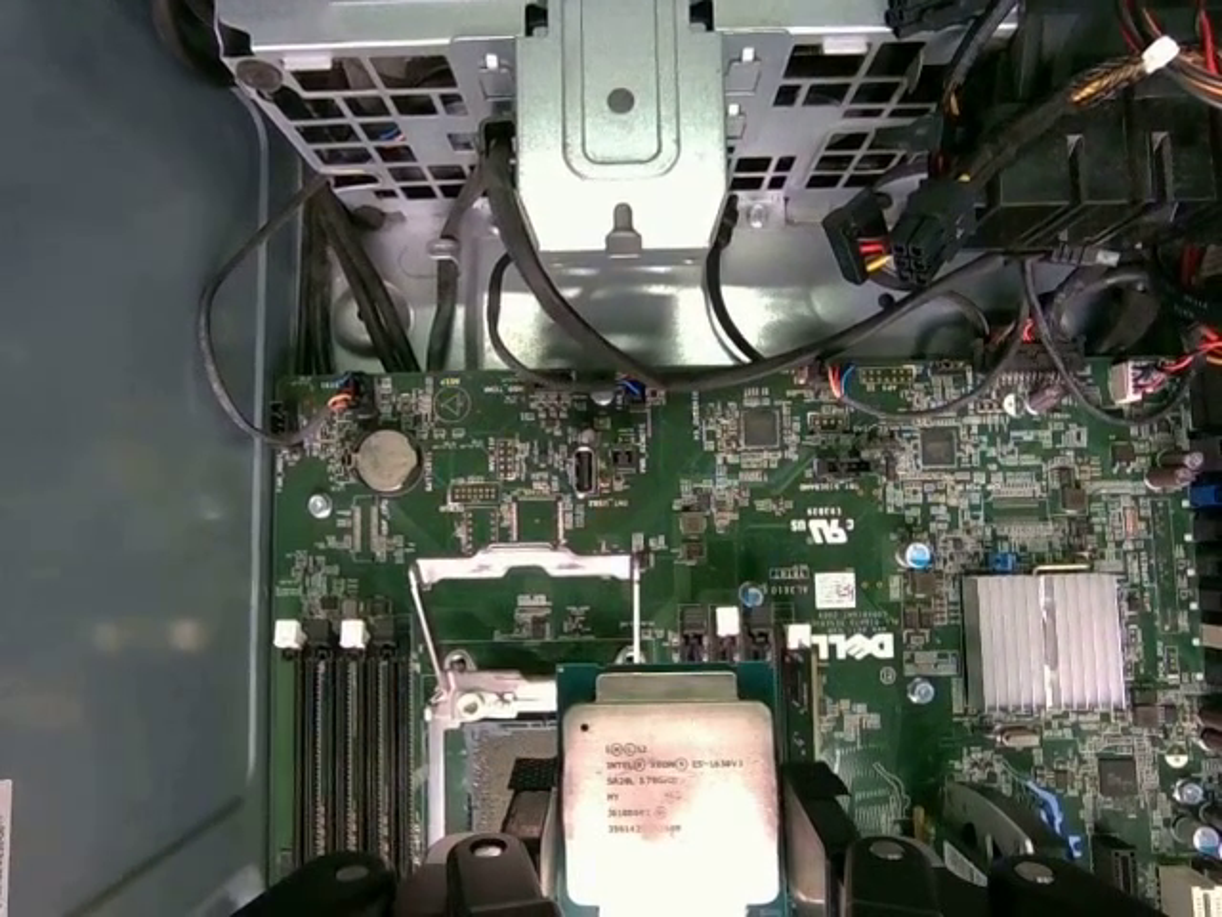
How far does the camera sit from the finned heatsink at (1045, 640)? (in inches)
9.1 in
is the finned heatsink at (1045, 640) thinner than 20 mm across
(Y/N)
N
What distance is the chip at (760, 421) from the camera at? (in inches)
9.8 in
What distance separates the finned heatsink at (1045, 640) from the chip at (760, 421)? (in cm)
11.0 cm
